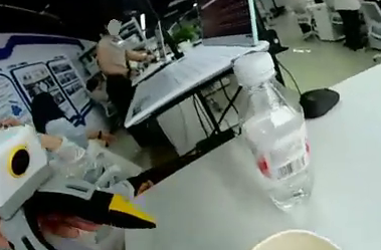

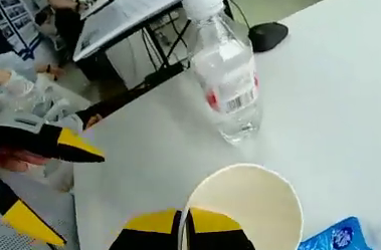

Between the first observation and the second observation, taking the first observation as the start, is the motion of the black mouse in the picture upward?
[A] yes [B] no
[A]
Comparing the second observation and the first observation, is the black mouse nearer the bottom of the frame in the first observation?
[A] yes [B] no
[A]
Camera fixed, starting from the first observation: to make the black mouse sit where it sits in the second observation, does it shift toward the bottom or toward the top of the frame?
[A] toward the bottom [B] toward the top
[B]
